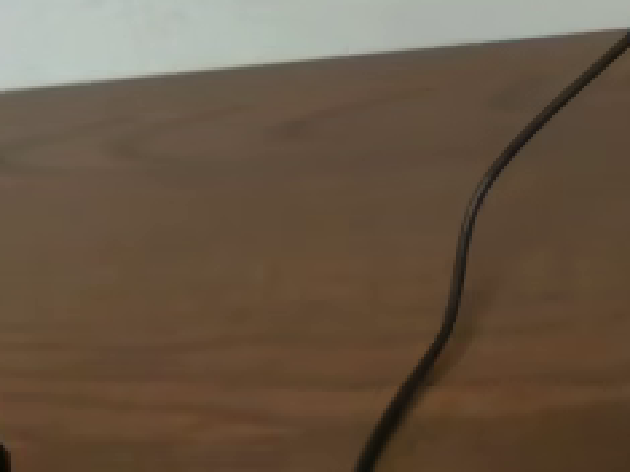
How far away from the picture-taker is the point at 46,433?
362 mm

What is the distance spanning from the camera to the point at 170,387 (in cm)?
36.9

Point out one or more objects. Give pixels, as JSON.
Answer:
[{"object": "cable", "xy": [422, 368]}]

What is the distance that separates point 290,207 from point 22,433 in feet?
0.56

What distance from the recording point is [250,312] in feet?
1.30

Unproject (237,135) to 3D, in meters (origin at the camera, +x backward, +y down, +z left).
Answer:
(-0.543, -0.062, 0.046)

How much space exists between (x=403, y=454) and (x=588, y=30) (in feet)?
1.24

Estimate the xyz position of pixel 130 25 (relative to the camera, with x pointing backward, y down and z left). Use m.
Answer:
(-0.623, -0.148, 0.128)

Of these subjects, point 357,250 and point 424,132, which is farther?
point 424,132

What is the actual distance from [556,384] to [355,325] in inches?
3.60

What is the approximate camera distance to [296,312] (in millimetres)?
391

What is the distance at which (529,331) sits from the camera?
35.0cm

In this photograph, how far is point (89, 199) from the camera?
514 millimetres

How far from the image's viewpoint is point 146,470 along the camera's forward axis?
0.33 m

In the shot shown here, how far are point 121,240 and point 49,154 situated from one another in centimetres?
13.0

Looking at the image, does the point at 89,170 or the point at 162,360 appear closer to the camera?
the point at 162,360

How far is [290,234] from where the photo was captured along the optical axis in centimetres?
44.2

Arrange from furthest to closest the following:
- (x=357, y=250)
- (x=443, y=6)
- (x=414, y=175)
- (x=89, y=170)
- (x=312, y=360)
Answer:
1. (x=443, y=6)
2. (x=89, y=170)
3. (x=414, y=175)
4. (x=357, y=250)
5. (x=312, y=360)
